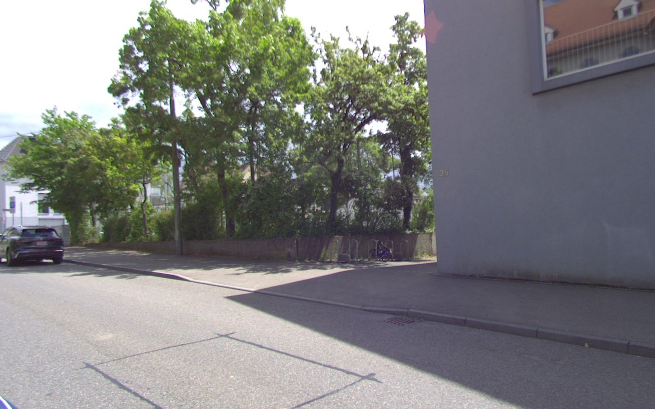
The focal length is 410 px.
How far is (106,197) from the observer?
25644mm

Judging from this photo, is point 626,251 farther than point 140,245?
No

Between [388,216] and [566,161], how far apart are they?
33.4 ft

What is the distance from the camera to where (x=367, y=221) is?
17.6m

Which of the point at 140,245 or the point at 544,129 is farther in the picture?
the point at 140,245

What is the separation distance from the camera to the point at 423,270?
1072 centimetres

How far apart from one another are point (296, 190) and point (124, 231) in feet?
51.0

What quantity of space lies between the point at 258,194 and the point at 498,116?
9.35m

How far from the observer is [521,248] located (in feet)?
29.7

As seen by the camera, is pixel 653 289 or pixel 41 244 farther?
pixel 41 244

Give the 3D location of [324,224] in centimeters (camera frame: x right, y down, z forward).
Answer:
(-11, 75, 1597)

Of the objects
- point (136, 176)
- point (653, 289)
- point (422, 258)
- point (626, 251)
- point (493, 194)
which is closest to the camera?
point (653, 289)

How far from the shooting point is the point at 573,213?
837cm

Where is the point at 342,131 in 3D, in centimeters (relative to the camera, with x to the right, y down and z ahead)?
(62, -288, 1699)

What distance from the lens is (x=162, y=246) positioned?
21605 mm

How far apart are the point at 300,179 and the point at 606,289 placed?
36.8ft

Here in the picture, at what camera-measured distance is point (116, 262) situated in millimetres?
16642

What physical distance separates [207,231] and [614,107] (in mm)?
15925

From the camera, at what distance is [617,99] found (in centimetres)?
793

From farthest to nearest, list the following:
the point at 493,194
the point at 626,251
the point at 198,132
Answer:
the point at 198,132 > the point at 493,194 > the point at 626,251

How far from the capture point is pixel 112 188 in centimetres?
2810

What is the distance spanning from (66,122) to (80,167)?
7172mm

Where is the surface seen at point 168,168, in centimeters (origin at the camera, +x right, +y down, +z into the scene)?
(-863, -189, 2315)
